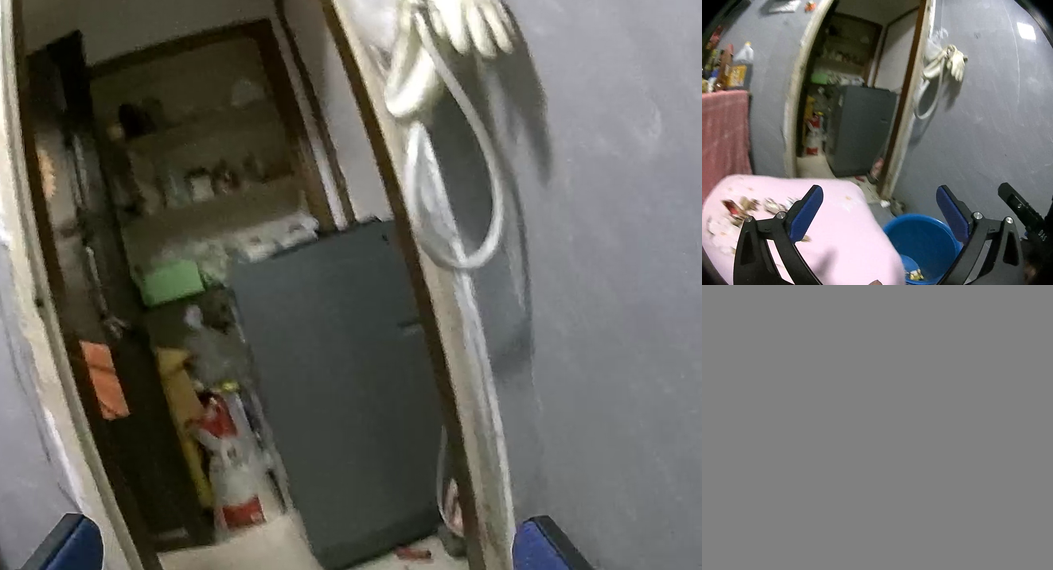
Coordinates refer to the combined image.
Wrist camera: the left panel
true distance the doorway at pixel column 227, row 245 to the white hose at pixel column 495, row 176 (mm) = 1501
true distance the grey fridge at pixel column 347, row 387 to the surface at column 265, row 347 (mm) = 226
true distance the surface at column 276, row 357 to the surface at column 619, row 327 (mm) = 777
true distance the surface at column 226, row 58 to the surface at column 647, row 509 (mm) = 2327
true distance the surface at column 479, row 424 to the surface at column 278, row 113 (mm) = 1706
